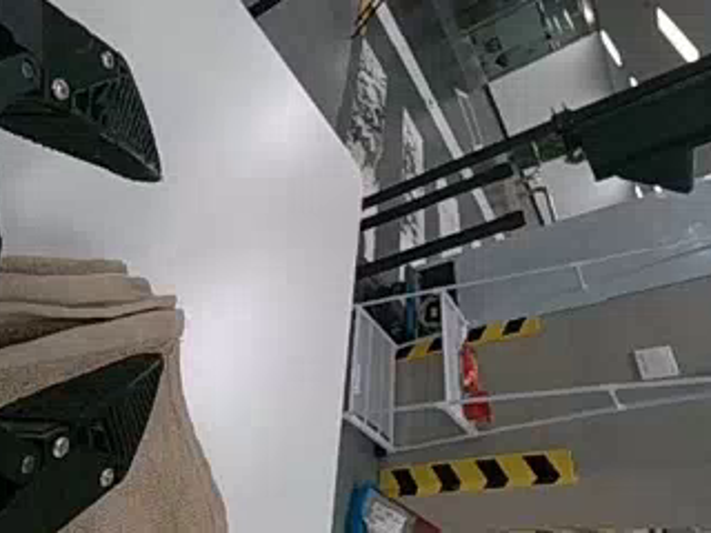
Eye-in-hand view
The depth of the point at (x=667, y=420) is 5.6 ft.
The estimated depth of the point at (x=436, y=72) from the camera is 20.4 ft.
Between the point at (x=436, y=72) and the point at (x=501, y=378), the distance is 16.7 ft.
